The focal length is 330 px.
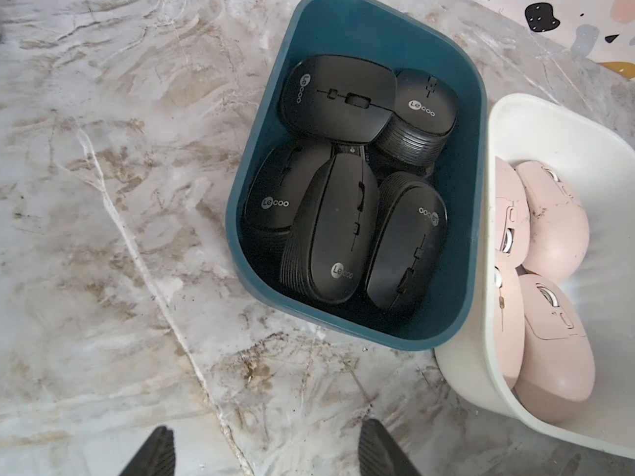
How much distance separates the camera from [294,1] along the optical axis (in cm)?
34.8

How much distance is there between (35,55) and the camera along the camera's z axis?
0.762ft

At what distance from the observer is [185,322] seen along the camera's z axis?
21.6cm

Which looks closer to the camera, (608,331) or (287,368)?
(287,368)

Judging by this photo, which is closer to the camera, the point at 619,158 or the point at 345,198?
the point at 345,198

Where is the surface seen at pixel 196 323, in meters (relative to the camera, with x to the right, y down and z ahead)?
(-0.086, 0.056, 0.219)

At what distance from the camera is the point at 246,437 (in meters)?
0.21

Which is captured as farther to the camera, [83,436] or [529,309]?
[529,309]

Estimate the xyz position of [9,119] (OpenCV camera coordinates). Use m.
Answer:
(-0.226, -0.083, 0.211)

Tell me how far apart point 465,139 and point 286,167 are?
0.15 meters

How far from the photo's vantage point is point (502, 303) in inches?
10.66

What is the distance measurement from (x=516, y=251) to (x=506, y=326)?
0.226 feet

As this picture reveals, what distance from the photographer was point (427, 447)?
0.26 meters

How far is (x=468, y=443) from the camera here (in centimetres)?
26.9

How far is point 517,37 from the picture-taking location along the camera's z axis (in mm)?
458

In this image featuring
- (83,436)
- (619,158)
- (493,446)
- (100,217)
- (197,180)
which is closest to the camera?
(83,436)

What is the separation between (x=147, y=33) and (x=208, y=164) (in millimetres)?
128

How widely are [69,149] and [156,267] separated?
0.353ft

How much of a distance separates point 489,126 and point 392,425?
0.23 meters

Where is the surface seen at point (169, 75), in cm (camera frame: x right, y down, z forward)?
(-12.7, -13.0, 27.0)

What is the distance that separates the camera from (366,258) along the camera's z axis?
22.9 cm

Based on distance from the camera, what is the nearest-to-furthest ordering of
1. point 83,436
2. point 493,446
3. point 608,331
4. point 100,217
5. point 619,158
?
1. point 83,436
2. point 100,217
3. point 493,446
4. point 608,331
5. point 619,158

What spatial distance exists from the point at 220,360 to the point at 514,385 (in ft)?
0.78
